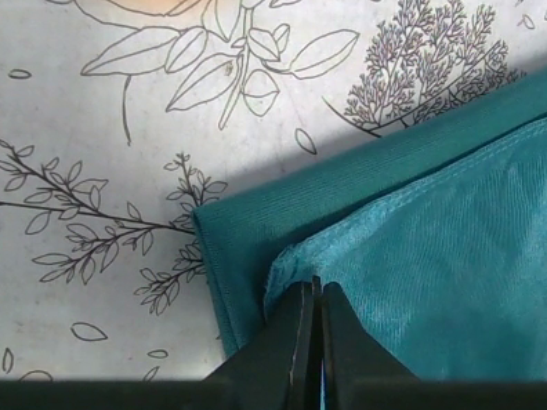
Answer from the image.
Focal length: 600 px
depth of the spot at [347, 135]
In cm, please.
14.6 cm
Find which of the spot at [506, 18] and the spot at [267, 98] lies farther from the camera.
the spot at [506, 18]
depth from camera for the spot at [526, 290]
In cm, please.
21.5 cm
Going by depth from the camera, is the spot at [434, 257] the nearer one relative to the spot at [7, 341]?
no
